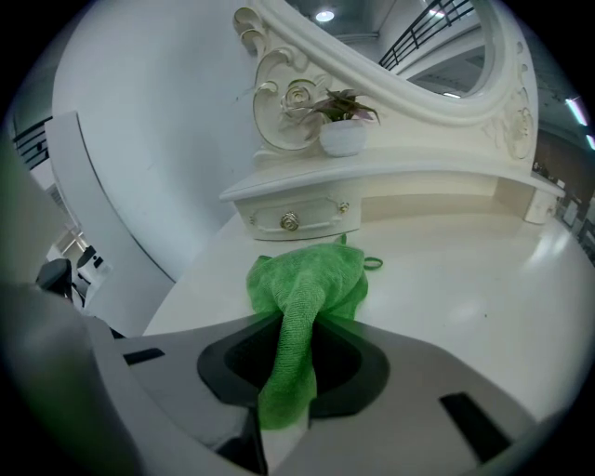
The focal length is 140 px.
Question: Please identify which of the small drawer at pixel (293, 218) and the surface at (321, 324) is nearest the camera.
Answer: the surface at (321, 324)

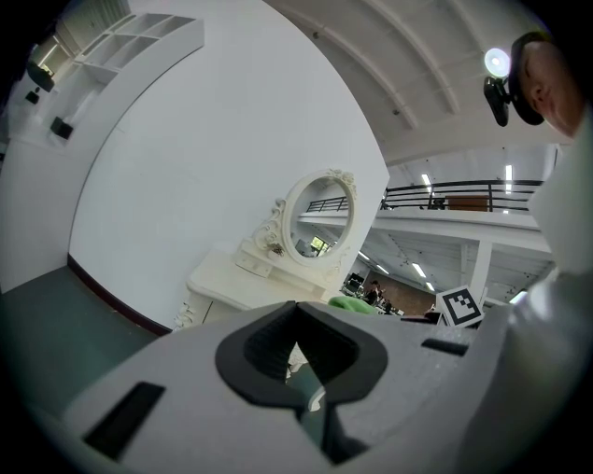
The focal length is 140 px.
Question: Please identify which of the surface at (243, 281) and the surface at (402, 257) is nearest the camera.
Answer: the surface at (243, 281)

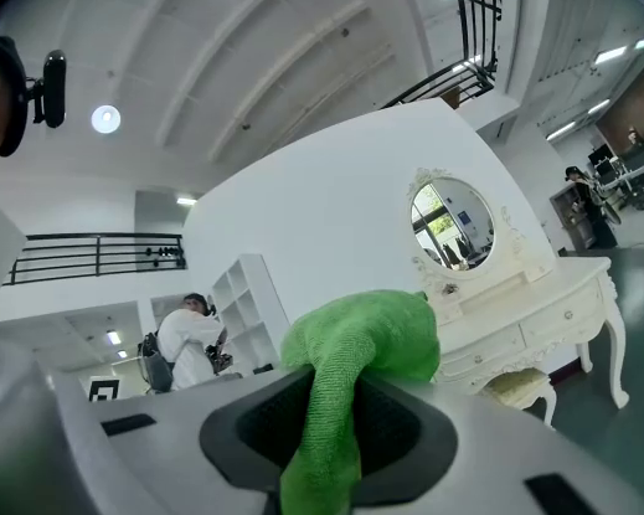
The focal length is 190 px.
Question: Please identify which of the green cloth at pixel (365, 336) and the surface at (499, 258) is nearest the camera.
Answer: the green cloth at pixel (365, 336)

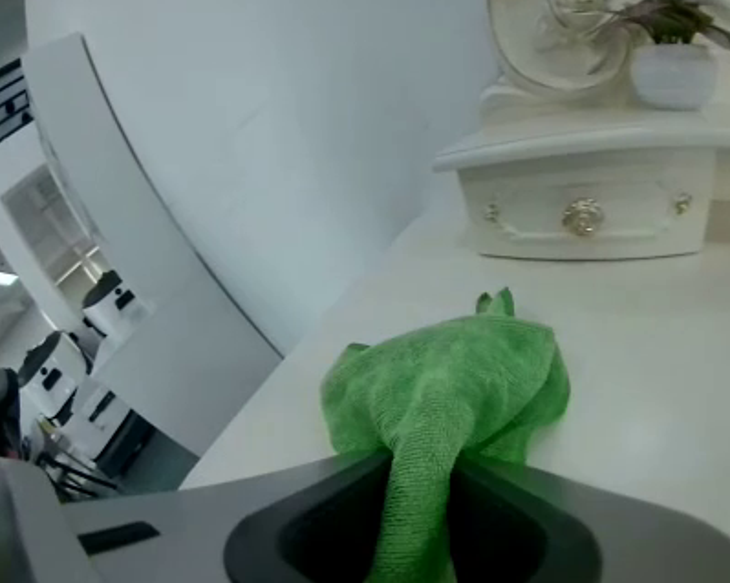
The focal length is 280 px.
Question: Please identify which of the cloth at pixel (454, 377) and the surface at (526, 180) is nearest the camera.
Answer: the cloth at pixel (454, 377)

